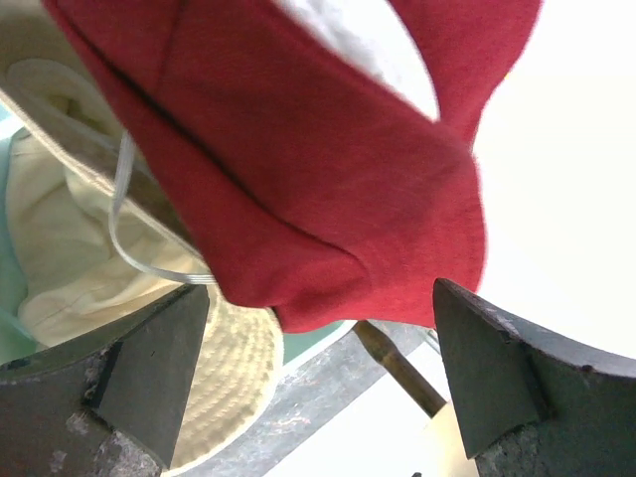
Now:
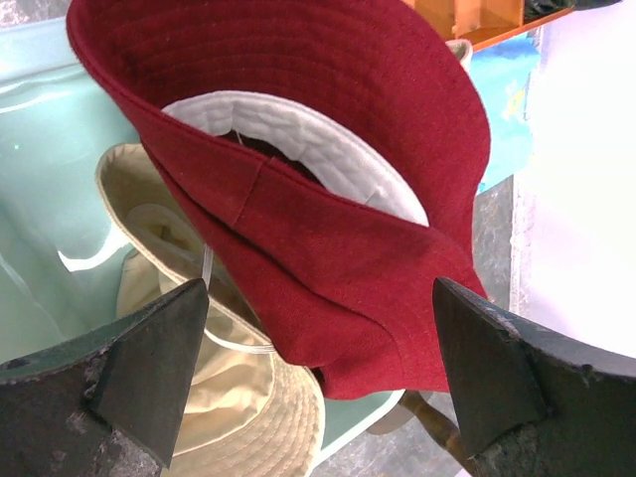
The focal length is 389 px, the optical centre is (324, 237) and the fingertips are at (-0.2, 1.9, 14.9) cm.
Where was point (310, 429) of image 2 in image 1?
[263, 366]
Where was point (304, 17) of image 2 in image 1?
out of view
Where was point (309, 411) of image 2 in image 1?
[263, 347]
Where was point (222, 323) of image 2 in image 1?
[150, 234]
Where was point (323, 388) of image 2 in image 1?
[280, 324]
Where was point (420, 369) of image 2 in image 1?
[388, 303]
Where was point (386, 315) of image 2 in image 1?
[365, 247]
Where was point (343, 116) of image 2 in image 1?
out of view
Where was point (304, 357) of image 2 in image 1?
[253, 295]
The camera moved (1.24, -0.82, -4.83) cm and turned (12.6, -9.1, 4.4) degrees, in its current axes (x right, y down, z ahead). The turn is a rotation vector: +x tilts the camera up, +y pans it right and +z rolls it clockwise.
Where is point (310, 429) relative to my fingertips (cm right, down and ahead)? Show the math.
In image 1: (263, 366)
Lens distortion: small
With the camera's turn undone = (263, 366) rotated by (-12.6, 9.1, -4.4) degrees = (337, 471)
Disparity in y = 471 − 429 = 42 px
Pixels from centre = 471 − 237 = 234 px
Depth = (focal length × move down − pixels from centre × move ahead) ÷ disparity = (389 × (-0.82) − 234 × (-4.83)) ÷ 42 = (-318.98 − (-1130.22)) ÷ 42 = 811.24 ÷ 42 = 19.3 cm
Right of the camera = (x − centre x) × depth ÷ focal length = (310 − 324) × 19.3 ÷ 389 = -0.7 cm
Down from the camera = (y − centre y) × depth ÷ focal length = (429 − 237) × 19.3 ÷ 389 = 9.5 cm
From the fingertips = (right, down, depth) − fingertips = (-0.7, 9.5, 19.3) − (-0.2, 1.9, 14.9) = (-0.5, 7.6, 4.4) cm
Would the fingertips close on that exact spot? no
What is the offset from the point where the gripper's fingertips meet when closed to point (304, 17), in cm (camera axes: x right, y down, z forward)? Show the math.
In image 1: out of view, so can't triangulate
Depth ≈ 14.4 cm
Right of the camera = (x − centre x) × depth ÷ focal length = (304 − 324) × 14.4 ÷ 389 = -0.7 cm
Down from the camera = (y − centre y) × depth ÷ focal length = (17 − 237) × 14.4 ÷ 389 = -8.1 cm
From the fingertips = (right, down, depth) − fingertips = (-0.7, -8.1, 14.4) − (-0.2, 1.9, 14.9) = (-0.5, -10.0, -0.5) cm
Would the fingertips close on that exact spot? no
